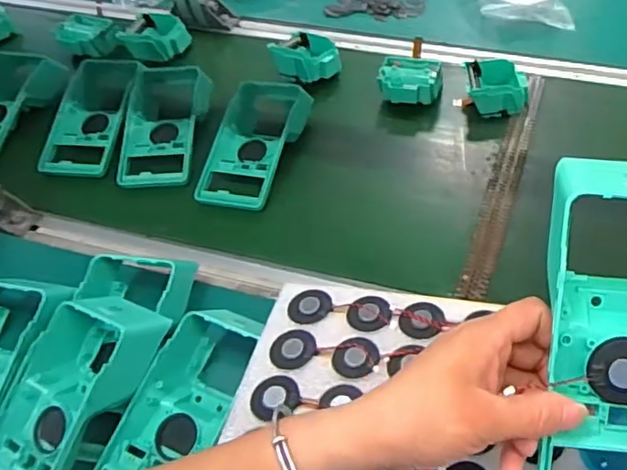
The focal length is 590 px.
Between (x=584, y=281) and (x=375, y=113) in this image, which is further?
(x=375, y=113)

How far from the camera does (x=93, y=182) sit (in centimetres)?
76.4

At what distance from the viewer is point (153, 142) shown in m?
0.772

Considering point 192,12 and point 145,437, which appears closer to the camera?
point 145,437

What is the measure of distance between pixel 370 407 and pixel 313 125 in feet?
1.776

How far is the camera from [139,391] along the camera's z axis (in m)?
0.496

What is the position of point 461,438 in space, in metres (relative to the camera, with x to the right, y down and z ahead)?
(0.070, 0.094, 0.263)

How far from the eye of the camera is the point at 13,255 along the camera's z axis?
71.1 cm

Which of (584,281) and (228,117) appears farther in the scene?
(228,117)

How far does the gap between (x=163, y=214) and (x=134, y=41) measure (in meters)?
0.379

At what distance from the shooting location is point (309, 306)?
470 mm

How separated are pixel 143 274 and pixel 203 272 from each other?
0.060 meters

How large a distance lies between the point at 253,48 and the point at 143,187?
0.489 metres

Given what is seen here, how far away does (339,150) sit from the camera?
741mm

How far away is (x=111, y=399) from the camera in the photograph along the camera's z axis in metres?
0.480

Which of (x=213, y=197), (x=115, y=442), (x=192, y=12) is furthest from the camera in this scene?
(x=192, y=12)

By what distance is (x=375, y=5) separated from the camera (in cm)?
99.0

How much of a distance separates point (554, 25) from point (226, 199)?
0.563 m

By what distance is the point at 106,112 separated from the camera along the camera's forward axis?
2.739ft

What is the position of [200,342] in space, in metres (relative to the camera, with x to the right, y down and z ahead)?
(-0.094, 0.095, 0.542)

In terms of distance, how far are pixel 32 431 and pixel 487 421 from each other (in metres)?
0.388

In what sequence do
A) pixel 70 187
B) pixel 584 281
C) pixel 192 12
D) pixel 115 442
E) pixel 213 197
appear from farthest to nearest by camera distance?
pixel 192 12, pixel 70 187, pixel 213 197, pixel 115 442, pixel 584 281

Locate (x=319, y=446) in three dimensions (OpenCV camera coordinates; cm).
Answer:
(0.5, 10.1, 28.1)
